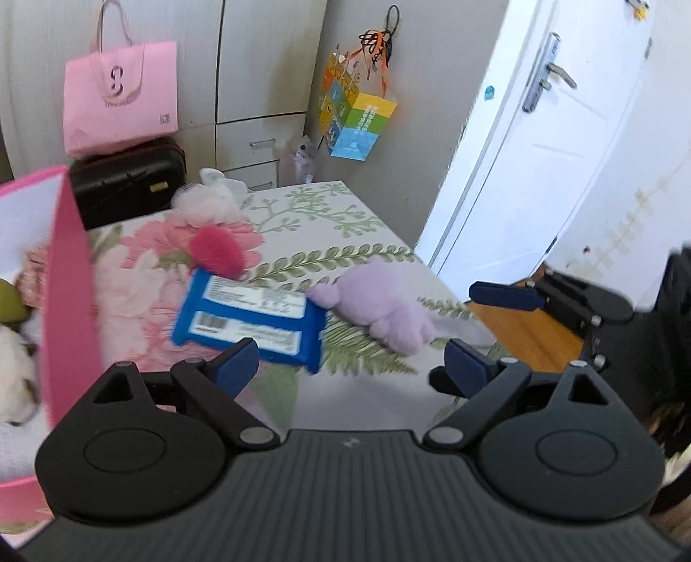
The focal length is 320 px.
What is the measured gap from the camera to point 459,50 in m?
0.53

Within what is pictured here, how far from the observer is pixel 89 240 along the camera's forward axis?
0.951 feet

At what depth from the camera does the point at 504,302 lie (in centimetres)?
21.5

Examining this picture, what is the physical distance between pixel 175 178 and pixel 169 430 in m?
0.81

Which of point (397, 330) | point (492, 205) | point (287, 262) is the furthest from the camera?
point (492, 205)

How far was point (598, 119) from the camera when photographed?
78.4 cm

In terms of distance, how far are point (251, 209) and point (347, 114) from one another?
0.44 meters

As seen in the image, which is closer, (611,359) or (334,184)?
(611,359)

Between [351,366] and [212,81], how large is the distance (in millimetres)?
918

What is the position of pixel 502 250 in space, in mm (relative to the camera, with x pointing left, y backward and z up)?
(-563, -1086, 57)

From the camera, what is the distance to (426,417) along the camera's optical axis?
24.6 centimetres

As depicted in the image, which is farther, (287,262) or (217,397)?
(287,262)

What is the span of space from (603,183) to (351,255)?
137.9 cm

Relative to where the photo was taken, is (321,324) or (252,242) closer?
(321,324)

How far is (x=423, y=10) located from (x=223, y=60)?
0.58 m

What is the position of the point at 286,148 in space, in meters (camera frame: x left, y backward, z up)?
(0.234, -1.146, 0.443)

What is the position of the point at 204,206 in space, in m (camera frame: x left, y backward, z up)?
(0.157, -0.320, 0.064)

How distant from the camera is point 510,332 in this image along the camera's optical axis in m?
1.21

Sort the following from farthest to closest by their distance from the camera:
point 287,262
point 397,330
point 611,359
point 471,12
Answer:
1. point 471,12
2. point 287,262
3. point 397,330
4. point 611,359

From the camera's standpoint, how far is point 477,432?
61 millimetres

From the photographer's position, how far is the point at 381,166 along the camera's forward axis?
837 millimetres

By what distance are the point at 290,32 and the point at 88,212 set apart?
31.10 inches

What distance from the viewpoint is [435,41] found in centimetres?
57.1
